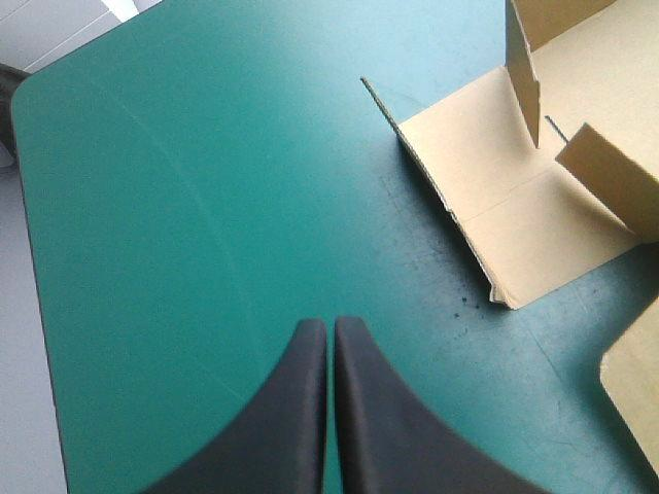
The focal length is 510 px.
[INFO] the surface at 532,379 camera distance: 33.9 cm
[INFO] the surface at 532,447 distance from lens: 32.7 cm
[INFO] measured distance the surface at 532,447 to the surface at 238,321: 22.9 cm
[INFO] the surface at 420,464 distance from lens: 6.3 cm
